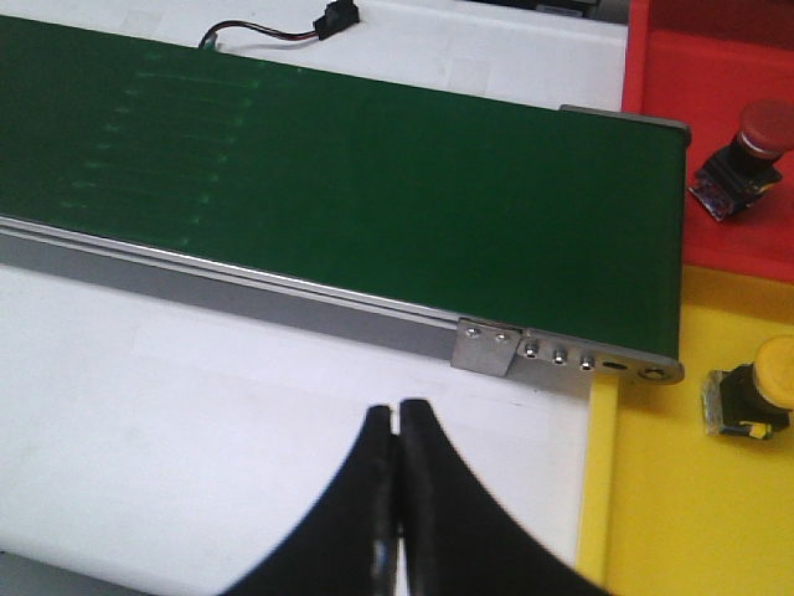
Input: distance left right from fingers to the yellow button, in inches? Use signs: + is right.
Output: +7.1
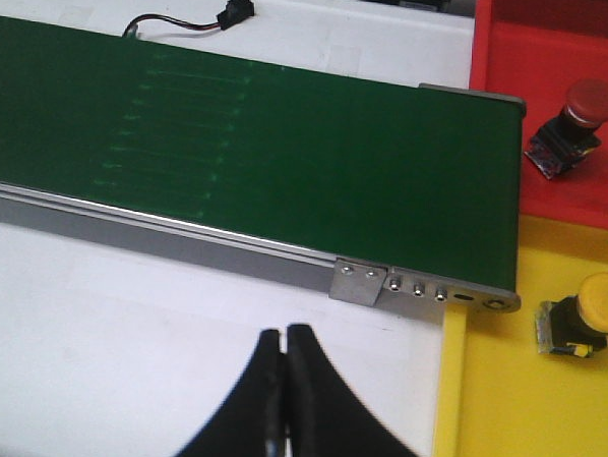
Input: distance left right from fingers to the yellow button, in inches? Positive means right.
Output: +7.1
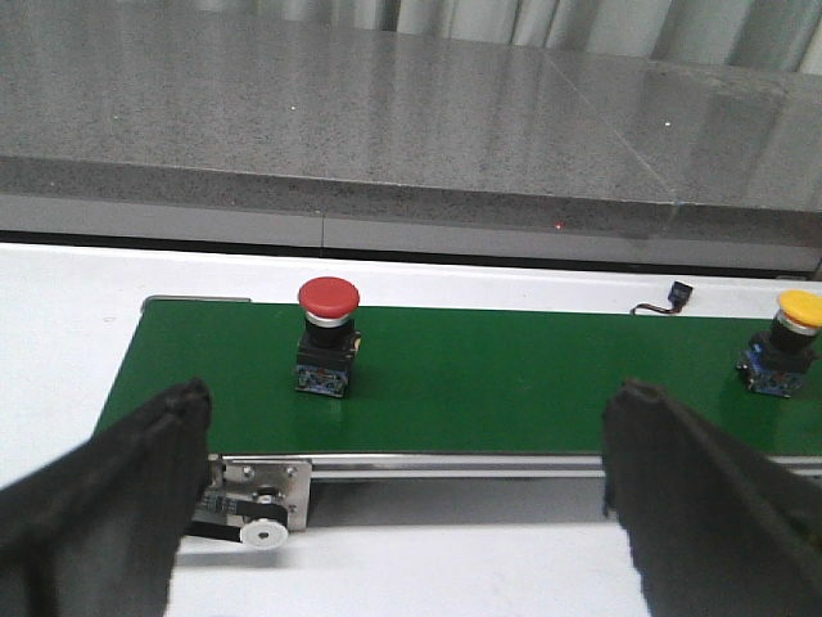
Input: distance left right from fingers to the yellow button, in inches? Use signs: + is right.
Output: +10.9
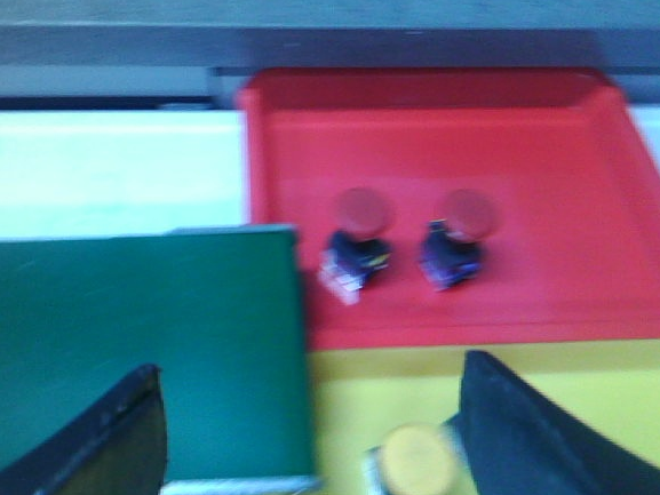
Input: distance left right from fingers to the yellow tray @ (615, 383), in inches? Positive means right.
Output: +8.2
